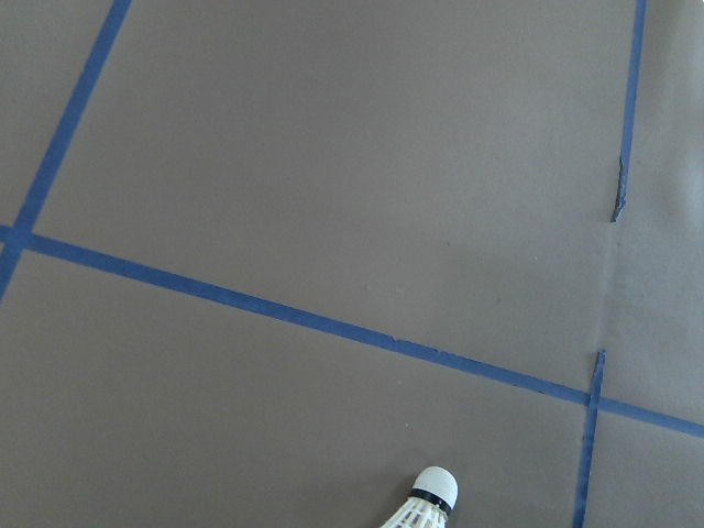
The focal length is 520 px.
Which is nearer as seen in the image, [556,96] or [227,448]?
[227,448]

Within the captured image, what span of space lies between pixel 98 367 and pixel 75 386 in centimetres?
1.4

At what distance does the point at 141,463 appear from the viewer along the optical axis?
27.8 cm

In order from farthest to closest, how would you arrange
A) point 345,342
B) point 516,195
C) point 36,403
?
point 516,195 → point 345,342 → point 36,403

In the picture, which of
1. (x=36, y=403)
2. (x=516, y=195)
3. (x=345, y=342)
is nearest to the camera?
(x=36, y=403)

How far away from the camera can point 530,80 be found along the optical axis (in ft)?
1.361

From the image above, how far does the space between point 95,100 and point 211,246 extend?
0.352ft

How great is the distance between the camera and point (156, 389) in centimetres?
28.6

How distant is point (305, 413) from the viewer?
1.022 feet

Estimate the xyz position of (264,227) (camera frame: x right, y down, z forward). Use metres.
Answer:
(-0.054, -0.029, 0.321)

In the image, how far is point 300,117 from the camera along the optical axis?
13.46 inches

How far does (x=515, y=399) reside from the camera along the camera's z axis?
0.363m

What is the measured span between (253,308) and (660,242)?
0.344 meters

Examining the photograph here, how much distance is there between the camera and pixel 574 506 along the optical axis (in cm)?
36.7

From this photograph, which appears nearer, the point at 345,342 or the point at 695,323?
the point at 345,342

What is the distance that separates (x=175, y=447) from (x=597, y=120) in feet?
1.324

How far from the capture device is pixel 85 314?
28.1 cm

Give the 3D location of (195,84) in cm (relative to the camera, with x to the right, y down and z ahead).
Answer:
(-9.7, -11.8, 32.2)

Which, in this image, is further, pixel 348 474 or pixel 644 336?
pixel 644 336

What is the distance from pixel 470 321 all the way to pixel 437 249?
5.5 cm

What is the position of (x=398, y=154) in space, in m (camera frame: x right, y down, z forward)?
(0.033, -0.083, 0.362)

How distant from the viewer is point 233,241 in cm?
31.4

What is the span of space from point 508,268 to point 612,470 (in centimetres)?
16.8
